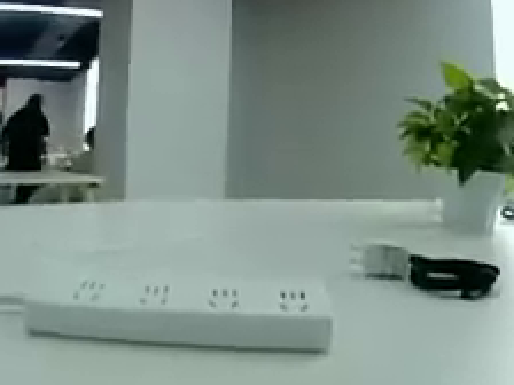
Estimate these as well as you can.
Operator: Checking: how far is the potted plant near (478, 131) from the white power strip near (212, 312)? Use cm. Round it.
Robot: Best guess: 88 cm.
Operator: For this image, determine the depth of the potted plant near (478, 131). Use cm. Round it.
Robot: The camera is 88 cm from the potted plant near (478, 131).
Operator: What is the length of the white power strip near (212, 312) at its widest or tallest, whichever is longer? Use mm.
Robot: Around 197 mm long.
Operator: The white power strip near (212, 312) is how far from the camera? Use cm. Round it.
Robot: The depth is 30 cm.
